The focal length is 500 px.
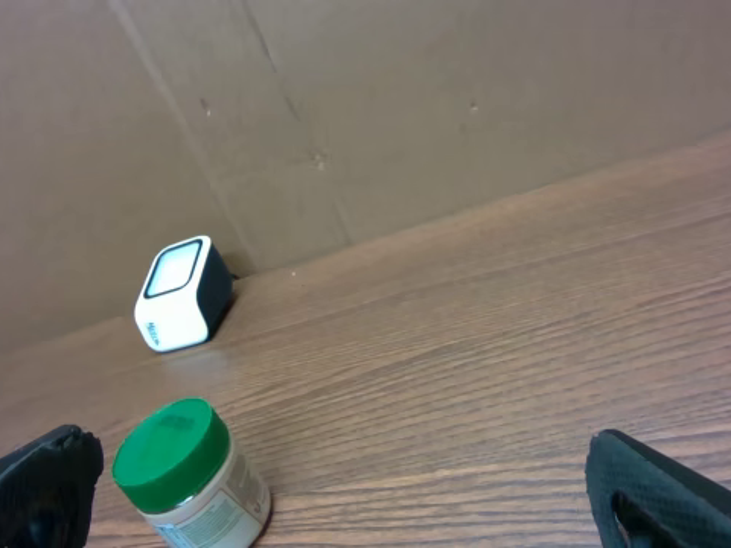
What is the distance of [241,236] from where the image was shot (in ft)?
2.21

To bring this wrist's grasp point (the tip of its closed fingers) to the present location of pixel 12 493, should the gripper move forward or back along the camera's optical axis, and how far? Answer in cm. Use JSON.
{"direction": "back", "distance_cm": 2.7}

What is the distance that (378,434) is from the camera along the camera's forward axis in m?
0.35

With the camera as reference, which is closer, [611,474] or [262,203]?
[611,474]

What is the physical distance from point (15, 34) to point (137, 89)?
0.509ft

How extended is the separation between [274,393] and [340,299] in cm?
14.0

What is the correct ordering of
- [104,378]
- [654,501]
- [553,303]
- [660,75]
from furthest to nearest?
[104,378] → [660,75] → [553,303] → [654,501]

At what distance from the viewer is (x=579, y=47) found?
1.680 feet

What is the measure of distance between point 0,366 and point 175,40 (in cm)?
61.1

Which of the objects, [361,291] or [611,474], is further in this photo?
[361,291]

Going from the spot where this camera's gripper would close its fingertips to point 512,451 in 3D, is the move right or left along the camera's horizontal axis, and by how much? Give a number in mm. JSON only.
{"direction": "right", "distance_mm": 90}

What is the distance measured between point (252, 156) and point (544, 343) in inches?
16.54

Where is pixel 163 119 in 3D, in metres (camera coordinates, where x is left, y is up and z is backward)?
(0.250, 0.192, -0.603)

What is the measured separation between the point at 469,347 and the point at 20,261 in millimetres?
714

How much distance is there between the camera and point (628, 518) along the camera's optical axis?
0.09m

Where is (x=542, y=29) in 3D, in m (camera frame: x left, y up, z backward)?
(-0.182, 0.251, -0.507)

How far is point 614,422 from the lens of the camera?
0.940 ft

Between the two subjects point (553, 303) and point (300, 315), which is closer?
point (553, 303)

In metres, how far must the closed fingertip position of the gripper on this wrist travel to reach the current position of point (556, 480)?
0.22

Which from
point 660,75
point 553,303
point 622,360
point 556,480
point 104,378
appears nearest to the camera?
point 556,480

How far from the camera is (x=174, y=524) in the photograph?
0.27 m

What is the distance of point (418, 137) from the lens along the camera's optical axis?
579mm

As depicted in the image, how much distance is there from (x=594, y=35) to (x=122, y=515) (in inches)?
24.21

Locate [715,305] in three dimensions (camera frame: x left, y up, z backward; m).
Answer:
(-0.233, -0.021, -0.333)

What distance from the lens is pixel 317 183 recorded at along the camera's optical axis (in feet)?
2.04

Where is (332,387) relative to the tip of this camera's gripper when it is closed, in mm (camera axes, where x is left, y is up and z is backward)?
(25, -60, -316)

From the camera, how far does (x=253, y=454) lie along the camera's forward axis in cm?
37.7
